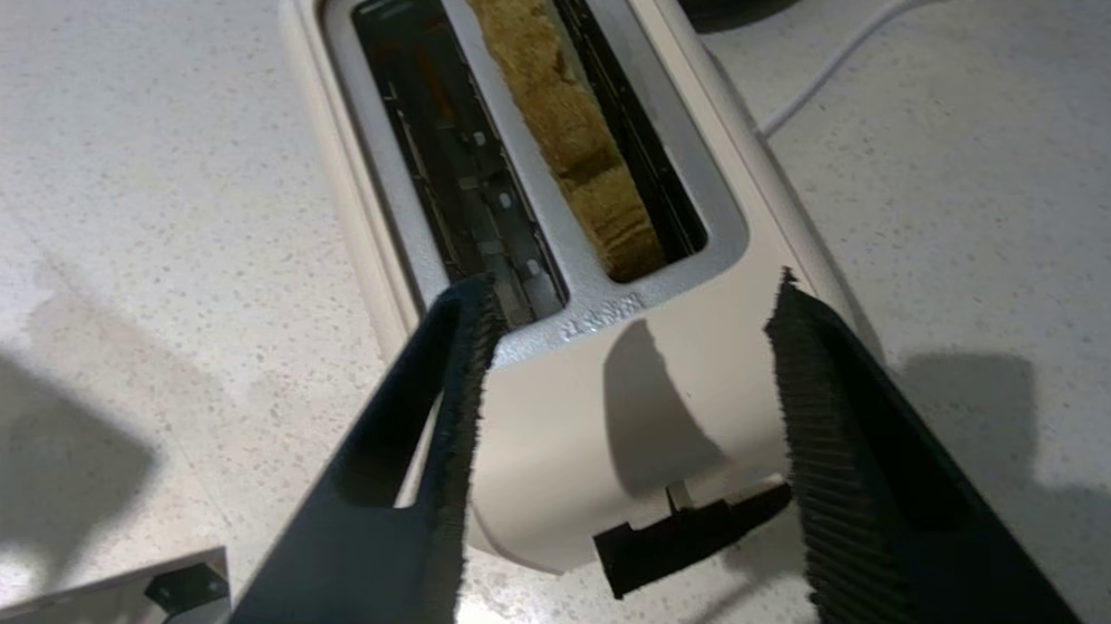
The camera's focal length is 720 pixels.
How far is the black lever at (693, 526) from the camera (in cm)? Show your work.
Physical size ≈ 1.9 cm
Edges: (674, 487), (708, 556)
Size in pixels = sqrt((708 - 674)^2 + (556 - 487)^2) = 77 px
Depth = focal length * physical size / size in pixels = 720 * 1.9 / 77 = 17.8 cm
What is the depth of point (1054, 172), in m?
0.369
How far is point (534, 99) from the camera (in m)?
0.165
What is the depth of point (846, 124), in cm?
39.0
